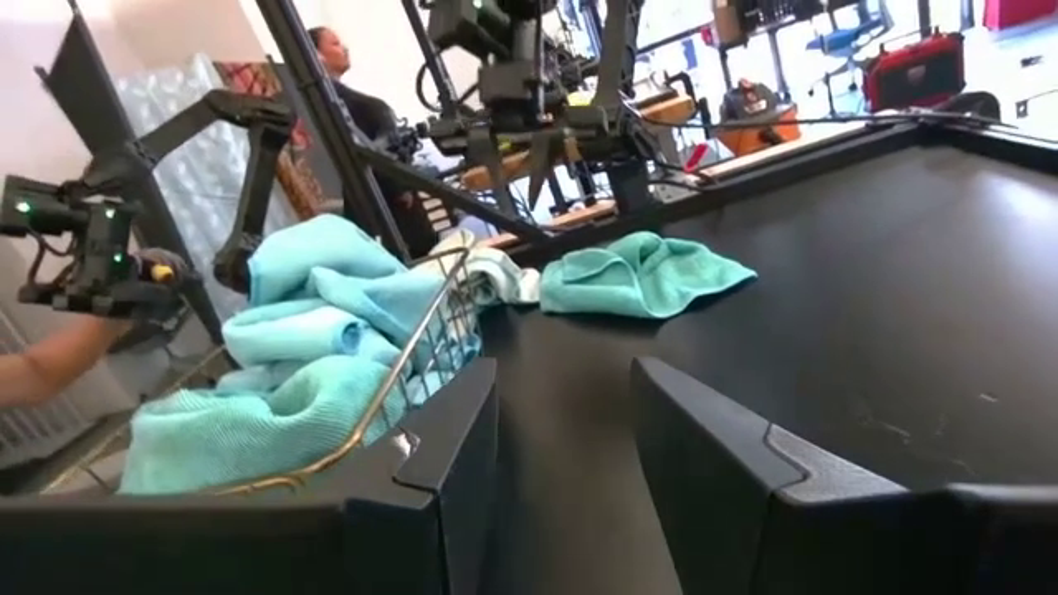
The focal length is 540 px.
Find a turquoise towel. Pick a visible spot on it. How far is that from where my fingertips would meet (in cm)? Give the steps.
Where the fingertips would meet: at (581, 386), depth ≈ 10.9 cm
Turquoise towel: at (640, 278), depth ≈ 54.6 cm
Forward = object depth − fingertip depth = 54.6 − 10.9 = 43.7 cm
Right of the fingertips ≈ 10.2 cm
Down from the fingertips ≈ -3.5 cm
Total distance = √(forward² + right² + down²) = √(43.7² + 10.2² + (-3.5)²) = 45.0 cm
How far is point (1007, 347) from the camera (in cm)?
31.1
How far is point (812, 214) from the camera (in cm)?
58.5
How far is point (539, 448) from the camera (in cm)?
38.1
